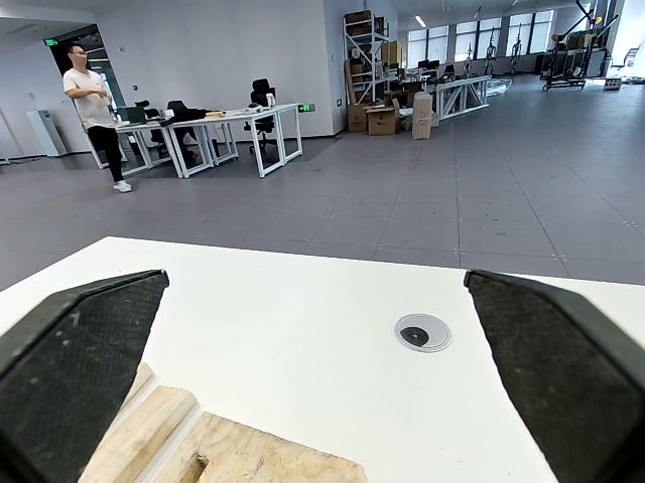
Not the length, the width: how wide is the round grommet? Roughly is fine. 56mm
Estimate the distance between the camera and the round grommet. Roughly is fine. 332mm
